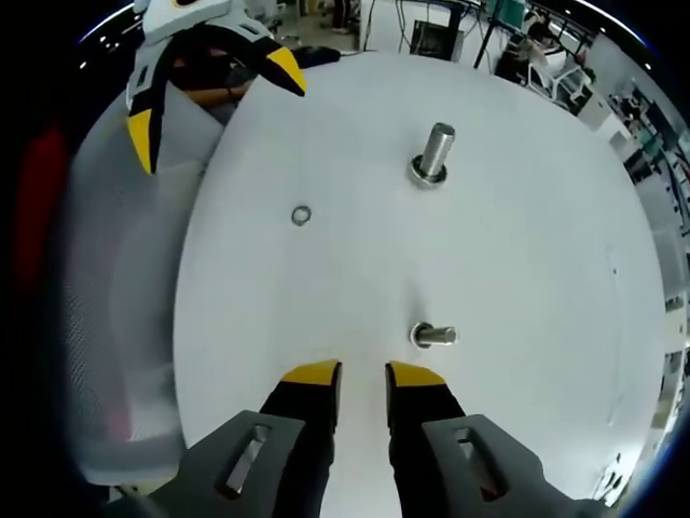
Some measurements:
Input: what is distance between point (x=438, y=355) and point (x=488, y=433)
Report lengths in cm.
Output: Around 11.9cm.
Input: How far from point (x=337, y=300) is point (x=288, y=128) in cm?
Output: About 21.0cm, straight-line.
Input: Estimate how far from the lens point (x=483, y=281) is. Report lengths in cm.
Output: That's 17.7cm.
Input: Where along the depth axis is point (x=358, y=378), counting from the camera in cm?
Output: Somewhere near 15.4cm.
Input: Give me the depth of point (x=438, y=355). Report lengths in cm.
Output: Roughly 15.8cm from the viewpoint.
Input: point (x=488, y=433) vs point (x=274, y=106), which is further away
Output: Point (x=274, y=106) sits farther back.
